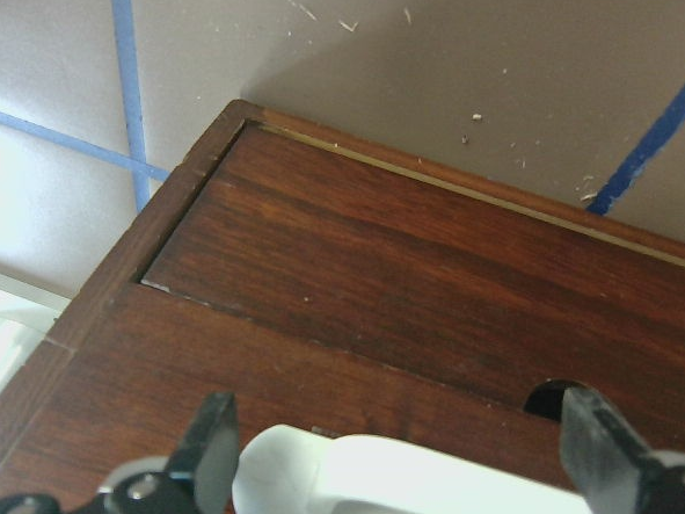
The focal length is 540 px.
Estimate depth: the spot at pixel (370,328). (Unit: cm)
19.8 cm
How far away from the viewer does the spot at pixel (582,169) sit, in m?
0.242 m
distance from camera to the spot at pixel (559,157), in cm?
24.0 cm
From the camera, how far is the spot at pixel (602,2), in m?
0.191 m
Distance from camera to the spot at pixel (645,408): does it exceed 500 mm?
no
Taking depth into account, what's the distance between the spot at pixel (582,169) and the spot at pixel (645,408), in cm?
10.6 cm
